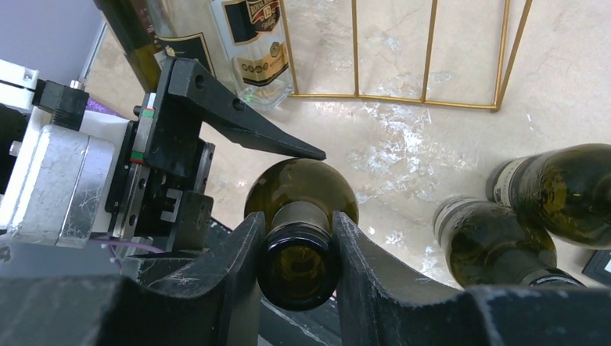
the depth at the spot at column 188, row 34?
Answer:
40.5cm.
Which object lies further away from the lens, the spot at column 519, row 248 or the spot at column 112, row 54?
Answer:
The spot at column 112, row 54.
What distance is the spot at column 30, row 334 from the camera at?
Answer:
3.5cm.
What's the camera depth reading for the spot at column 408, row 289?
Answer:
8.3cm.
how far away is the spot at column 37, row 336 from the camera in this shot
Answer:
3.6cm.
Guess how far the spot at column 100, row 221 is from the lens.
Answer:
16.9cm.
